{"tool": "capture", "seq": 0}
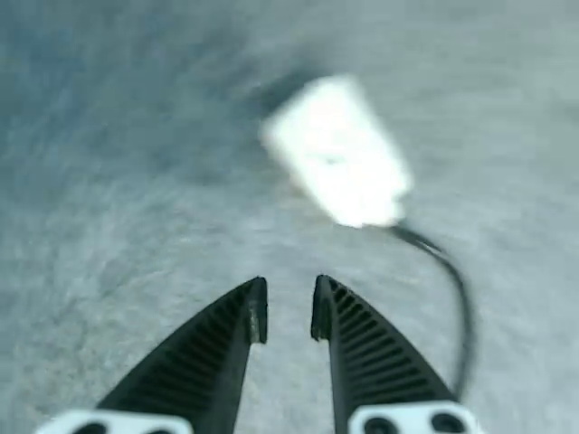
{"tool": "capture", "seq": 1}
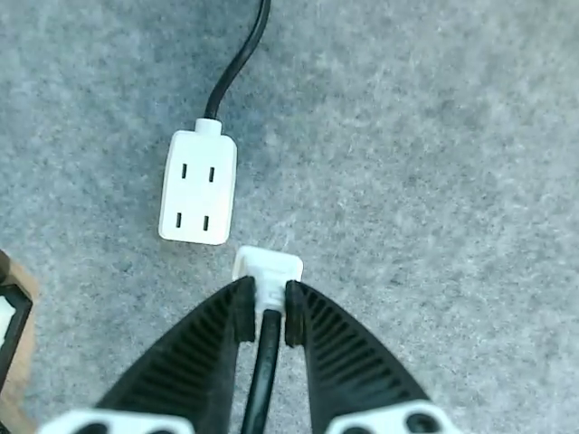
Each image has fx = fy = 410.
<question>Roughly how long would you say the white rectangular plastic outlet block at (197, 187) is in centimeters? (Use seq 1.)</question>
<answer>5.7</answer>
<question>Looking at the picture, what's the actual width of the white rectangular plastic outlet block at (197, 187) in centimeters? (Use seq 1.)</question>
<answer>3.2</answer>
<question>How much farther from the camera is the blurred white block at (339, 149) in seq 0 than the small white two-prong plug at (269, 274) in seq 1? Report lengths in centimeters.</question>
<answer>2.3</answer>
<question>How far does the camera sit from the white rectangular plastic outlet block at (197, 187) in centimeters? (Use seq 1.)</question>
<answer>18.6</answer>
